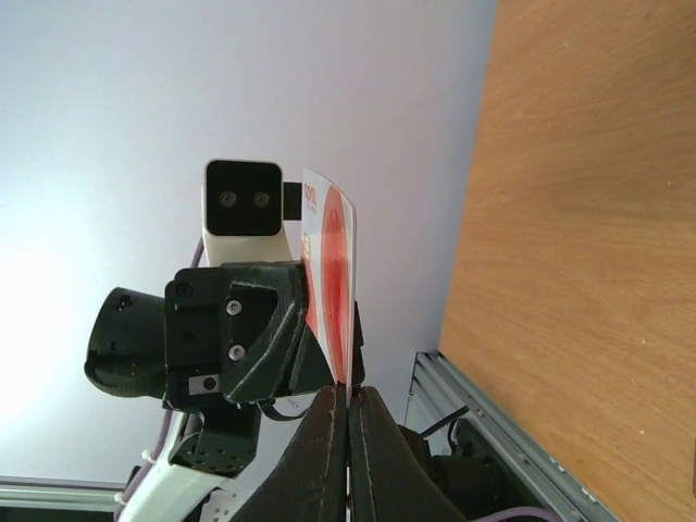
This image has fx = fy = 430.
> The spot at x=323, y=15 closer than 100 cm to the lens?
Yes
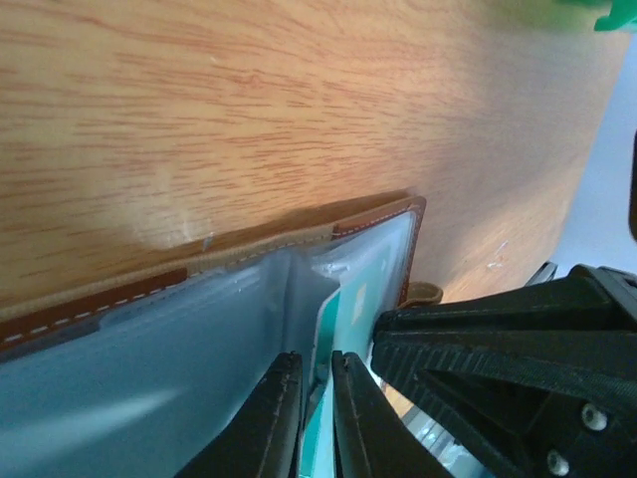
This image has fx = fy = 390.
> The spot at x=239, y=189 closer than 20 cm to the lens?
Yes
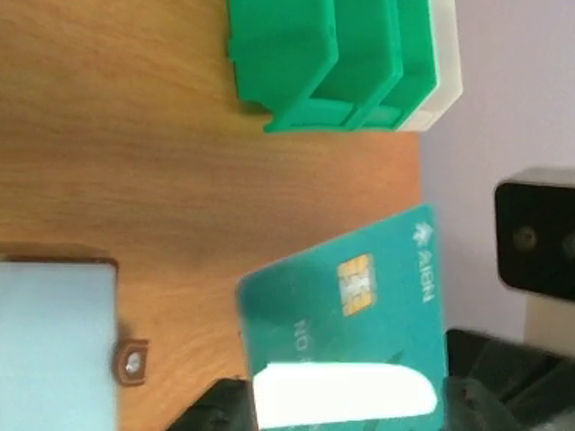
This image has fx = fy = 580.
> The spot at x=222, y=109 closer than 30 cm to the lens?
No
